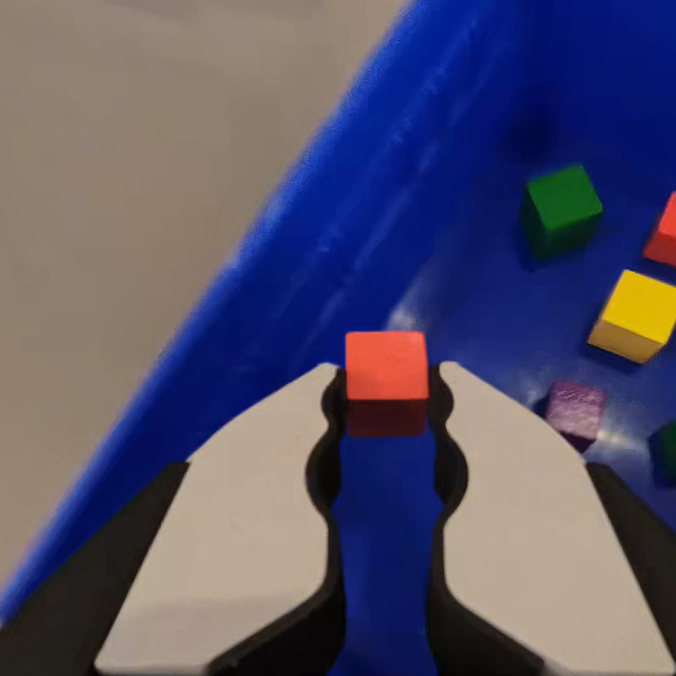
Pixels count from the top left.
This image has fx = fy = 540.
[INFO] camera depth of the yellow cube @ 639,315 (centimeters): 19.9
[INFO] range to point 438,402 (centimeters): 11.9
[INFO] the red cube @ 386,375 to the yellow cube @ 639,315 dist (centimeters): 12.7
